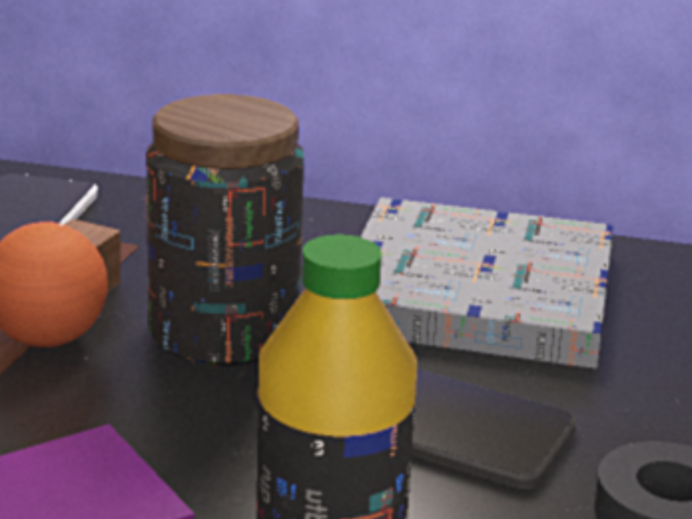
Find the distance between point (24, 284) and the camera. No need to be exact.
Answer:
About 76 centimetres
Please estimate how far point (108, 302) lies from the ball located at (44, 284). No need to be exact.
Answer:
About 9 centimetres
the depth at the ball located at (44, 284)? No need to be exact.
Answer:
About 76 centimetres
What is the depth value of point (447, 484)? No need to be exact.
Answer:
About 70 centimetres
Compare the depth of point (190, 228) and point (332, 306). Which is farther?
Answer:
Point (190, 228)
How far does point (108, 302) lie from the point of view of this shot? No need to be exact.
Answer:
About 85 centimetres
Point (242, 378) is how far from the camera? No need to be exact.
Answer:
About 78 centimetres
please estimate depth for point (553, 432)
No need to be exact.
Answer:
About 73 centimetres
